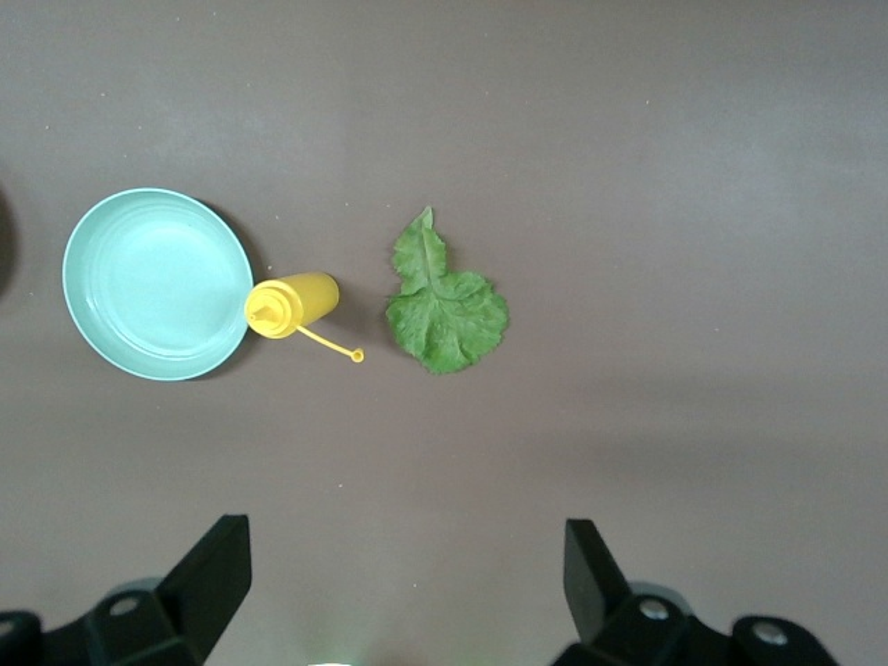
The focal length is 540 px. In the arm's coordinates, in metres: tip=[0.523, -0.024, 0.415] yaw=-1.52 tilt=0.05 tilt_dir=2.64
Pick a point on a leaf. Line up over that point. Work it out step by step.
Leaf: at (448, 318)
Spot straight below the gripper: (444, 329)
Gap right in the image ≈ 0.005 m
Gap up in the image ≈ 0.013 m
Image right, in the arm's axes = (cos(yaw), sin(yaw)) = (cos(-1.52), sin(-1.52)) = (0.051, -0.999)
Image up, in the arm's axes = (-sin(yaw), cos(yaw)) = (0.999, 0.051)
Move = gap right * image right + gap up * image up = 0.005 * (0.051, -0.999) + 0.013 * (0.999, 0.051) = (0.013, -0.004) m
Target = tip + move = (0.523, -0.024) + (0.013, -0.004) = (0.536, -0.028) m
Length of the move = sqrt(0.013^2 + (-0.004)^2) = 0.014 m
Already lined up (within 0.02 m)? 0.014 < 0.02, so yes
